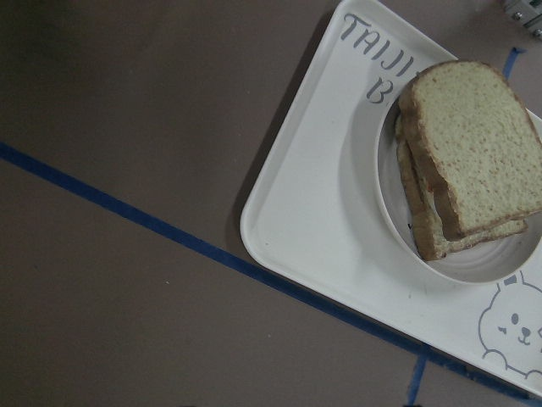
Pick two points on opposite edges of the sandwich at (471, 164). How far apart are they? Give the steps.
Physical size ≈ 16.0 cm
Endpoints: (449, 62), (488, 241)
Apparent size = √((488 − 449)² + (241 − 62)²) = 183 px
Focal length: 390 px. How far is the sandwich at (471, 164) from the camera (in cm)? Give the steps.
Depth = focal length × physical size ÷ apparent size = 390 × 16.0 ÷ 183 = 34.1 cm
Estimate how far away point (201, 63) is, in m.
0.320
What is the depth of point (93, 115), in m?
0.290
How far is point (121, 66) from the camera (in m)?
0.300
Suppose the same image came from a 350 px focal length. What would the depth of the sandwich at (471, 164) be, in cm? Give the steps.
Depth = focal length × physical size ÷ apparent size = 350 × 16.0 ÷ 183 = 30.6 cm
